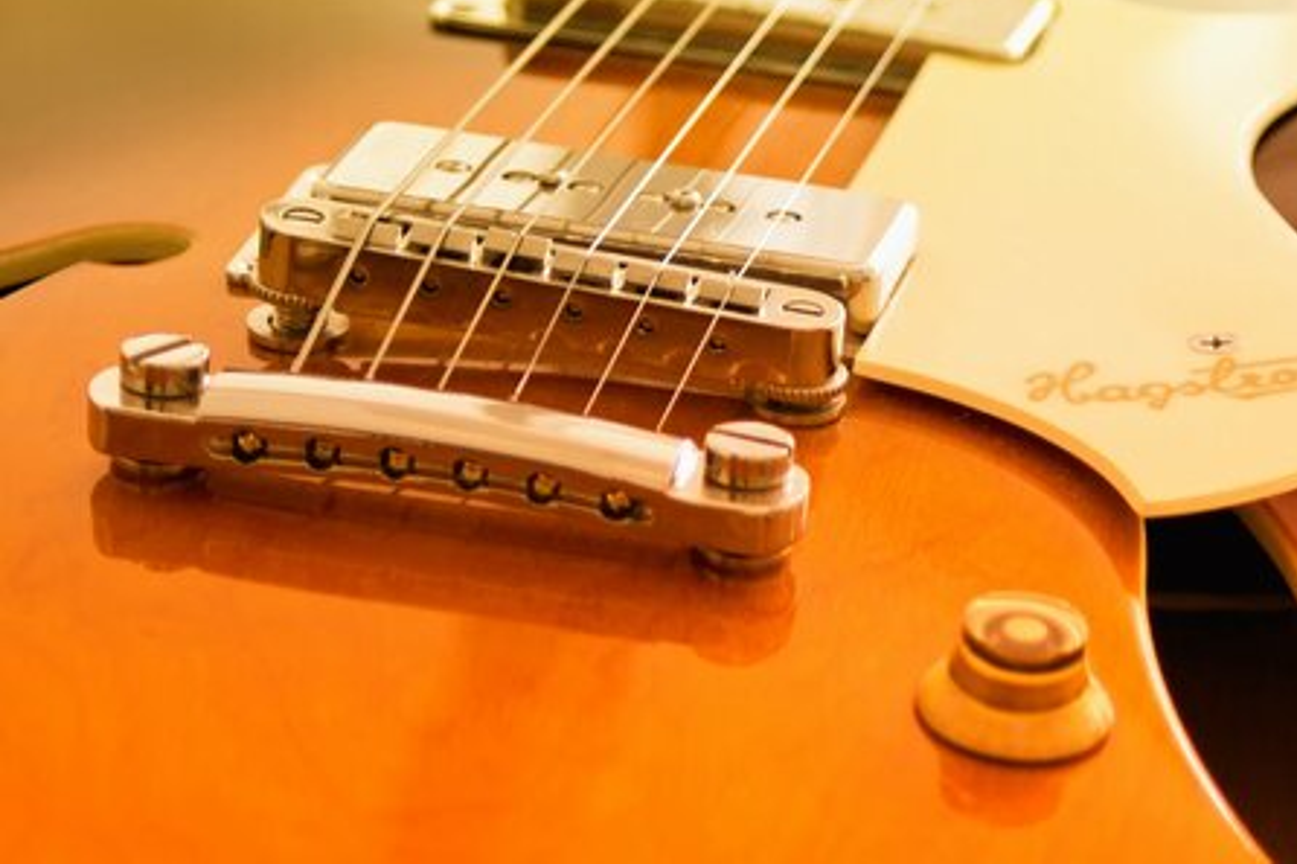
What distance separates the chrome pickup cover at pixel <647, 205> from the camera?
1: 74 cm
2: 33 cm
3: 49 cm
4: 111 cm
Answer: 3: 49 cm
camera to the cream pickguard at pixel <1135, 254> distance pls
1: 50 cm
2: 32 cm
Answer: 1: 50 cm
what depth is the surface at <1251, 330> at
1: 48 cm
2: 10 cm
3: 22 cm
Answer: 1: 48 cm
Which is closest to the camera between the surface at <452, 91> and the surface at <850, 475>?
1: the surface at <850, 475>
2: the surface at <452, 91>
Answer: 1: the surface at <850, 475>
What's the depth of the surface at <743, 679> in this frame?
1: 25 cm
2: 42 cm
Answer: 2: 42 cm
